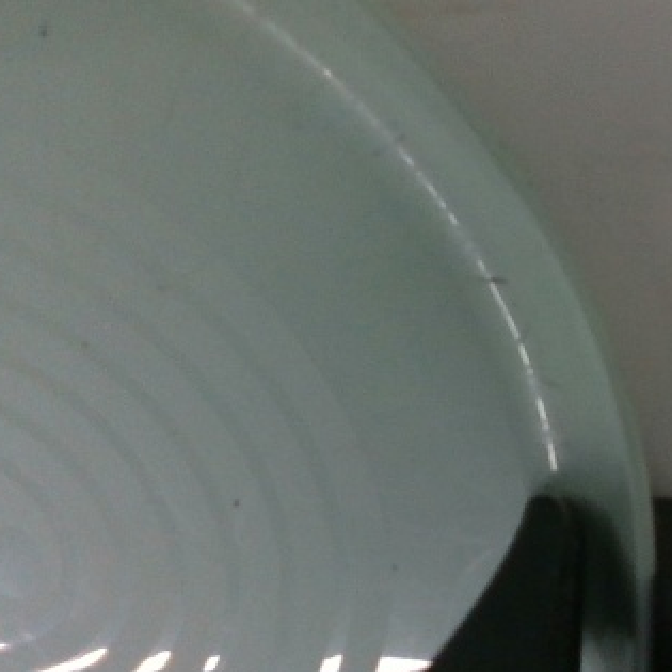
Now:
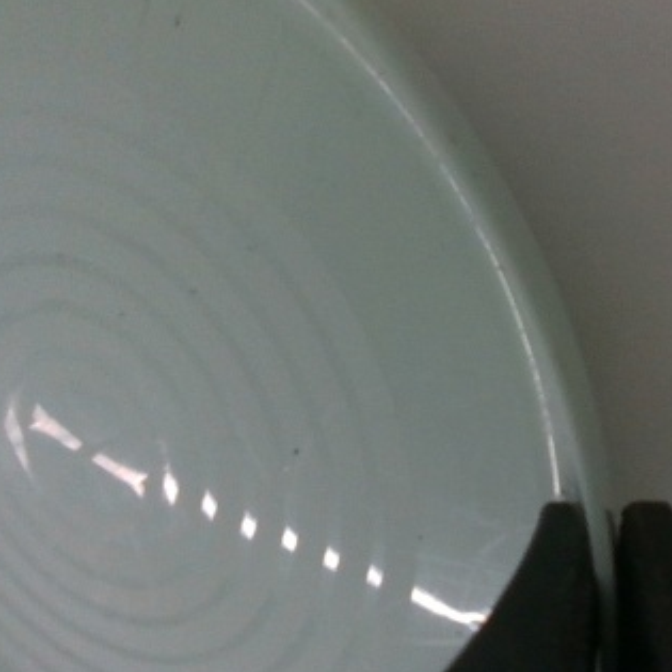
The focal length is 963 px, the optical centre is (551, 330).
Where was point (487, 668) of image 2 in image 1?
on the gripper
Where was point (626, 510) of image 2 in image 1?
moved
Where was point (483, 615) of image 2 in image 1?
on the gripper
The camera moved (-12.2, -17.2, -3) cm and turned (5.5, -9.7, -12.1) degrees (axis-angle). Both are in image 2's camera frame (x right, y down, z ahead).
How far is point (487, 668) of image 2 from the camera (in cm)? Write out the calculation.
Match in image 1: it moves with the camera, so can't triangulate
Depth: about 8.1 cm
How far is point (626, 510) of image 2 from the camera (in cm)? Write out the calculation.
Match in image 1: it moved, so can't triangulate
Depth: about 11.7 cm
